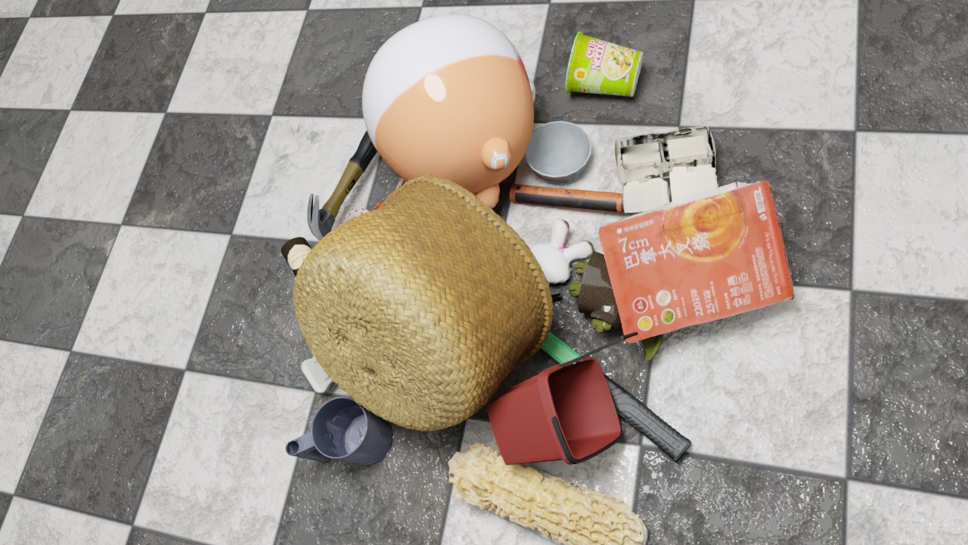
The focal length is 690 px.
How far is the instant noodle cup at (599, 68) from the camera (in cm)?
111.8
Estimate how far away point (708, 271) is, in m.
0.862
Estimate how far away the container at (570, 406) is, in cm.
87.2
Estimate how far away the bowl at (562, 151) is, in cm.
110.4
